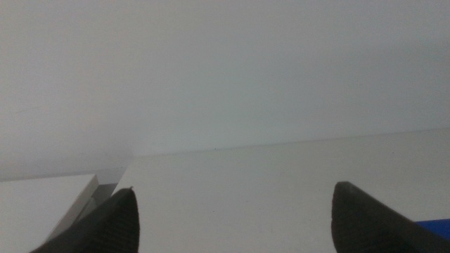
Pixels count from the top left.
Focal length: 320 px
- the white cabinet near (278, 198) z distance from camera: 48.5 cm
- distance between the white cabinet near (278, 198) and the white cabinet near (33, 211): 39.1 cm
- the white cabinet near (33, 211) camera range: 51.3 cm
